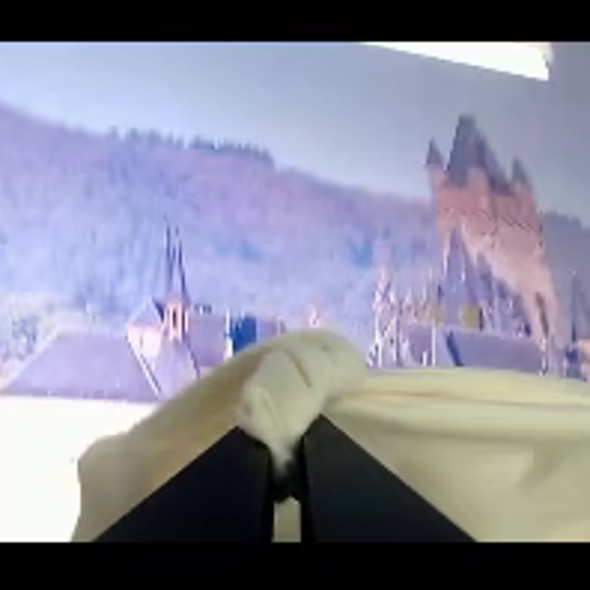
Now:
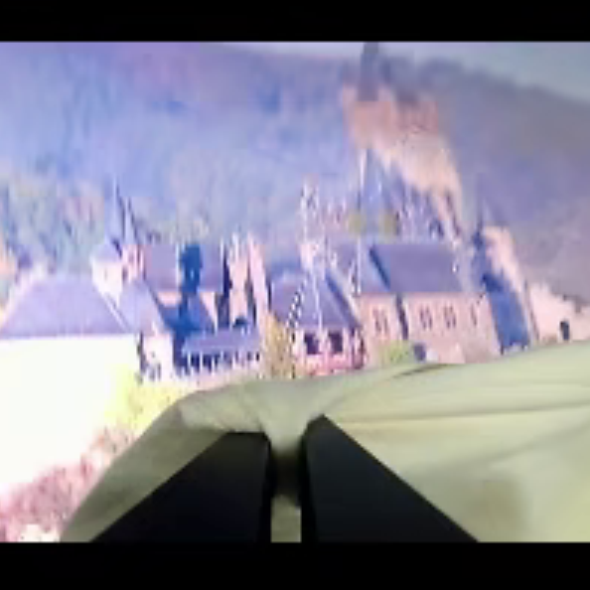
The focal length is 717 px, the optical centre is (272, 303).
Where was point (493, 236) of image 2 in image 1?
[588, 351]
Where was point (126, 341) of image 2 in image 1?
hidden
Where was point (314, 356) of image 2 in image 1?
hidden
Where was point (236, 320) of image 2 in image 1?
hidden
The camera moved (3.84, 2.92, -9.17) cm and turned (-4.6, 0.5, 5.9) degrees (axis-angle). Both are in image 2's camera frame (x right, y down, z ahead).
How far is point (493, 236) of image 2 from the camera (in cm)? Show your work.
Match in image 1: (588, 351)
Lens distortion: small
Without the rotation = (588, 351) rotated by (4.6, -0.5, -5.9) degrees = (581, 261)
Shift in x = 581 - 493 = 88 px
Pixels from centre = 581 - 272 = 309 px
Depth = (focal length × move right - pixels from centre × move ahead) / shift = (717 × 3.84 - 309 × (-9.17)) / 88 = (2753.28 - (-2833.53)) / 88 = 5586.81 / 88 = 63.5 cm
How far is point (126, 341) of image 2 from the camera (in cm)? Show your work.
Match in image 1: hidden, so can't triangulate
Estimated depth ≈ 48.4 cm
